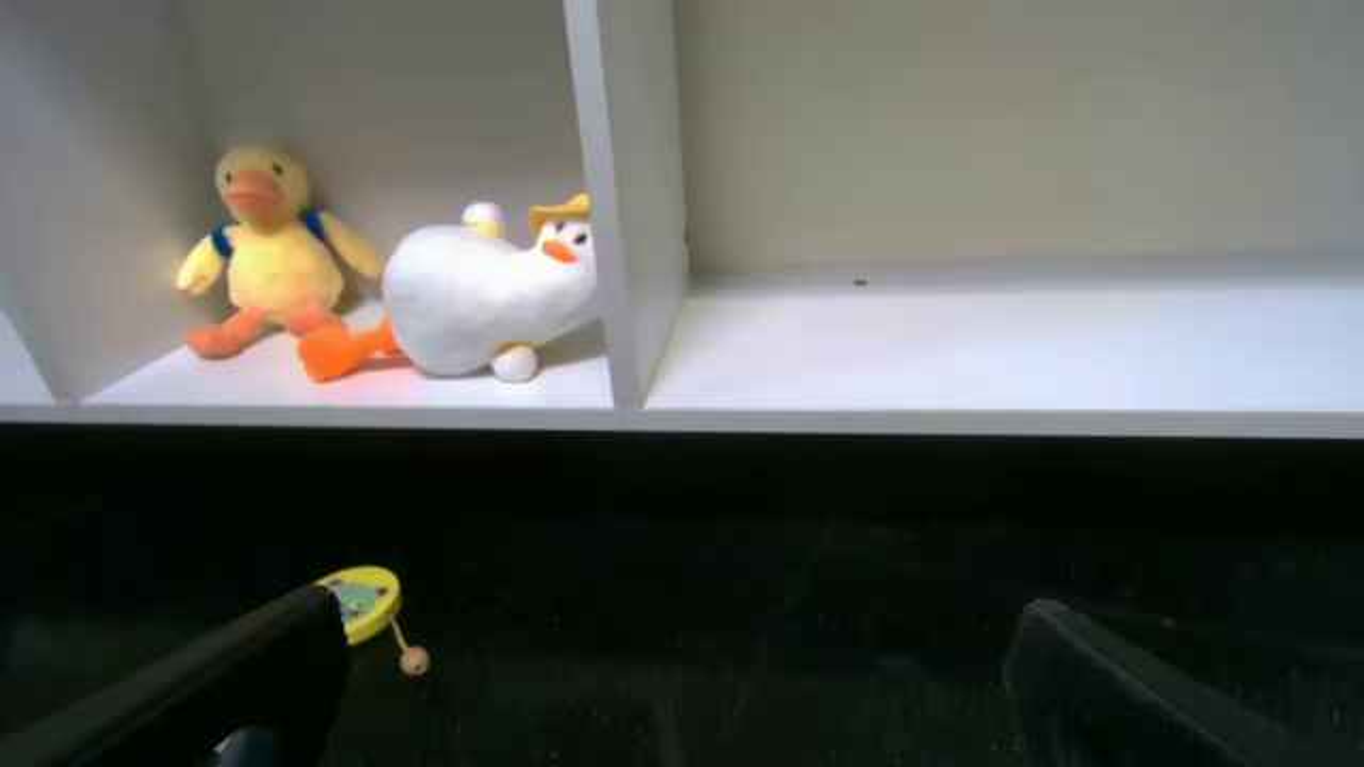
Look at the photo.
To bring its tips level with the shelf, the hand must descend 8.7 cm.
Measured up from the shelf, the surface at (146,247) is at 6.0 cm.
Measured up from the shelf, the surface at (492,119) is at 10.7 cm.
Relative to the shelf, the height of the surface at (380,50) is 15.0 cm.
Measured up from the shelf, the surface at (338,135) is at 10.4 cm.
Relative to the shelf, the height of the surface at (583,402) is 0.0 cm.
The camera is 16.3 cm above the shelf.
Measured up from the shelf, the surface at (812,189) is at 5.1 cm.
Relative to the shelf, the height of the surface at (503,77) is 13.0 cm.
